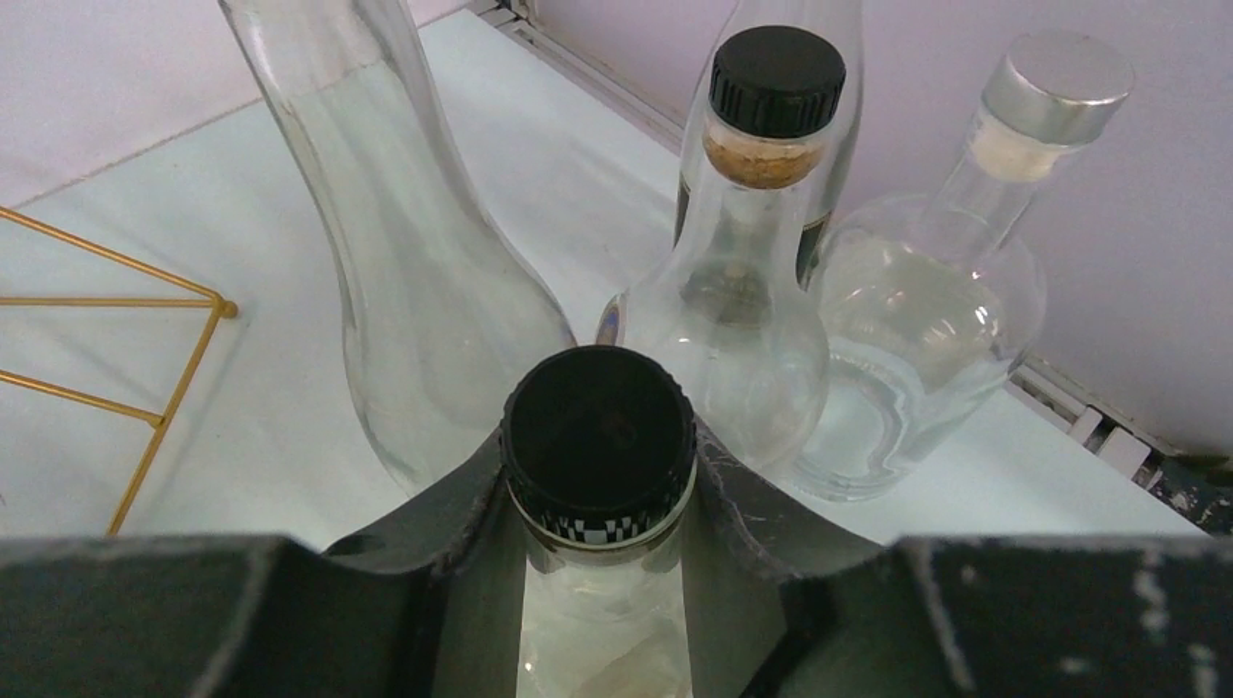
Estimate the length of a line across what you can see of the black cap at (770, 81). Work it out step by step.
Physical size ~ 2.7 cm
Edge pixels: (711, 75), (840, 88)
Size in the image = sqrt((840 - 711)**2 + (88 - 75)**2) = 130 px
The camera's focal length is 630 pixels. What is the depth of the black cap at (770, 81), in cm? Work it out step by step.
Distance = focal length * physical size / size in the image = 630 * 2.7 / 130 = 13.1 cm
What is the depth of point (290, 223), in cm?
45.4
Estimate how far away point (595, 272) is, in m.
0.428
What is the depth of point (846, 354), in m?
0.251
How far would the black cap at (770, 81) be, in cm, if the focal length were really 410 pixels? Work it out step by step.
Distance = focal length * physical size / size in the image = 410 * 2.7 / 130 = 8.5 cm
